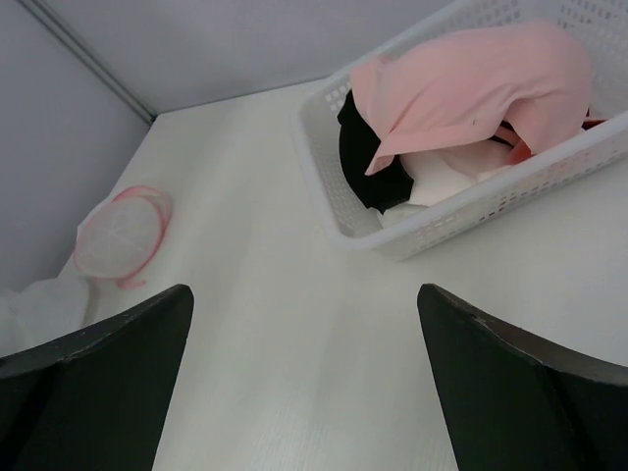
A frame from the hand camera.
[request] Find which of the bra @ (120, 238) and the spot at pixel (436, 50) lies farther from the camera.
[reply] the bra @ (120, 238)
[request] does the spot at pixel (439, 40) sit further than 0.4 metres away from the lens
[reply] nope
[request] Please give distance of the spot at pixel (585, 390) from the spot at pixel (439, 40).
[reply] 0.327 metres
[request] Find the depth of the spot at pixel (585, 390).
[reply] 0.061 metres
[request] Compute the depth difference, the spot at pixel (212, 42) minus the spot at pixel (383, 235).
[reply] 0.397 metres
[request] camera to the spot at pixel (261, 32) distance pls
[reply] 0.668 metres
